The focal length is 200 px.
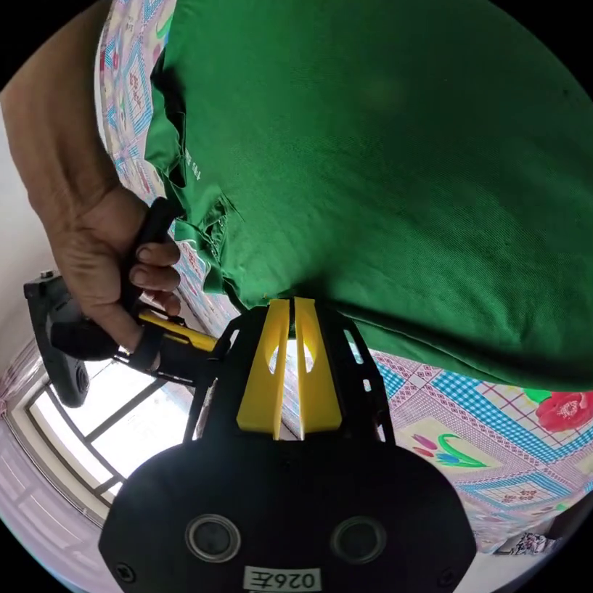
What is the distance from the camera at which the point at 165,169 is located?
0.828ft

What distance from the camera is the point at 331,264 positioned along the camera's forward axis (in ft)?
0.529

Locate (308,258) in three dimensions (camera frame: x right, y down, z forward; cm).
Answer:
(1.0, -3.3, 17.7)

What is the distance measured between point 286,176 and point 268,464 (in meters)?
0.168

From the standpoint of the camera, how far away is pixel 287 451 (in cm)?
4.7

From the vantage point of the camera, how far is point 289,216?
0.164 meters

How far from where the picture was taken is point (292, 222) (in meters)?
0.166

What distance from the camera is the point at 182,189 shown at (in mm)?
271

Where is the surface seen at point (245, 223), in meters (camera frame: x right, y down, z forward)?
(-0.056, -0.081, 0.214)

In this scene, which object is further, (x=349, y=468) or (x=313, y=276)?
(x=313, y=276)

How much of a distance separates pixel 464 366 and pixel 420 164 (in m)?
0.126

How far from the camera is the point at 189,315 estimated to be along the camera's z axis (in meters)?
1.578

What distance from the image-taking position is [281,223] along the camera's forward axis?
0.175 meters

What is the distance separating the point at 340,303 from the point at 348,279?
0.028m

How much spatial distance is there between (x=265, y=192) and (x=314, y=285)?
3.77 inches

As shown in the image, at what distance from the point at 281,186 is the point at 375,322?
130 mm

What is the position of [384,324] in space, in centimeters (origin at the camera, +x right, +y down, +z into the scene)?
(6.7, 2.0, 14.6)

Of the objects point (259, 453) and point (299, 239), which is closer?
point (259, 453)

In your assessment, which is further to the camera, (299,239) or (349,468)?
(299,239)

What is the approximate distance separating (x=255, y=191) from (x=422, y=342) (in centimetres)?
18.8

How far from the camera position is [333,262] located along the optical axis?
0.159 meters
